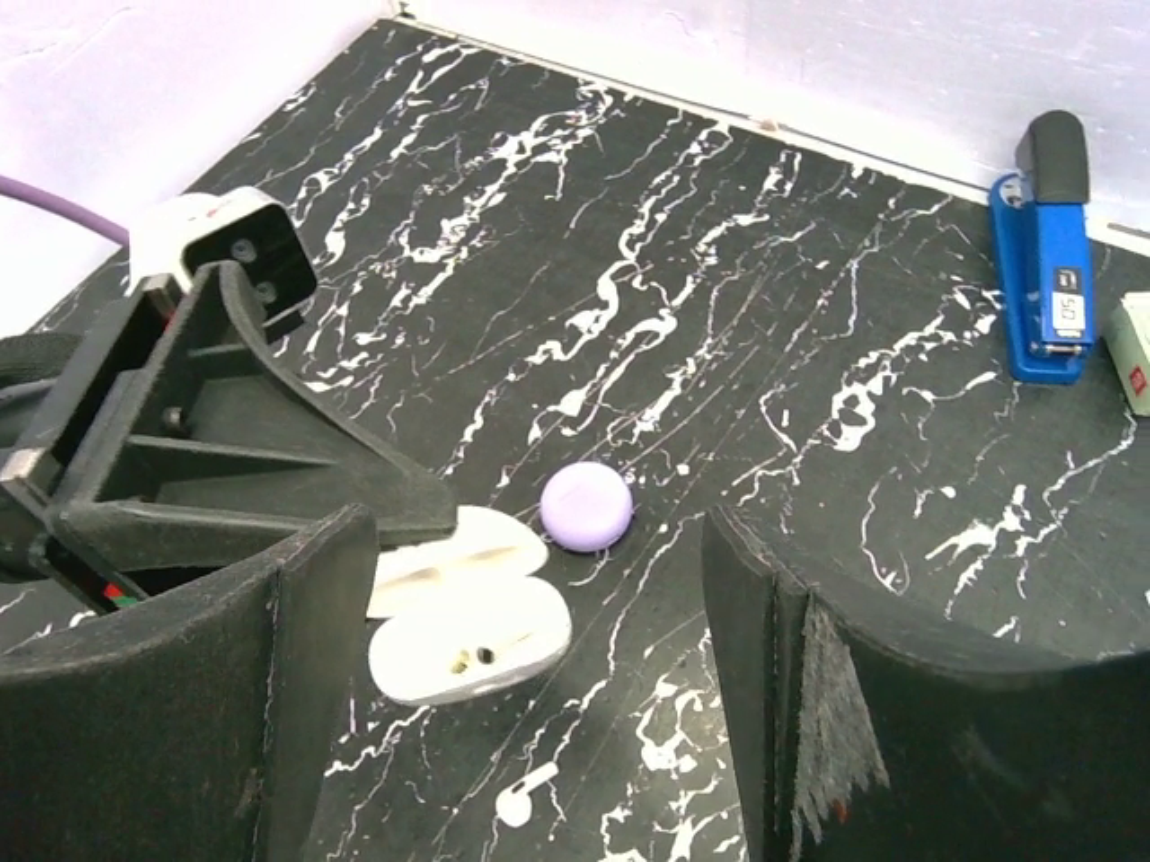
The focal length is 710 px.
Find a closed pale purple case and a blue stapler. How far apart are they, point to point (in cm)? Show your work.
Closed pale purple case: pixel (588, 505), depth ≈ 37.2 cm
Blue stapler: pixel (1046, 252), depth ≈ 36.8 cm
Difference across the image ≈ 27.5 cm
Depth difference = 37.2 − 36.8 = 0.4 cm
Straight-line distance = √(difference across the image² + depth difference²) = √(27.5² + 0.4²) = 27.5 cm
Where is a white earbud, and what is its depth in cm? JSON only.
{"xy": [525, 794], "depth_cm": 32.9}
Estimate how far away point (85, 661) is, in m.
0.066
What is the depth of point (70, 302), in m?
0.562
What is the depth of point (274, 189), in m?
0.581
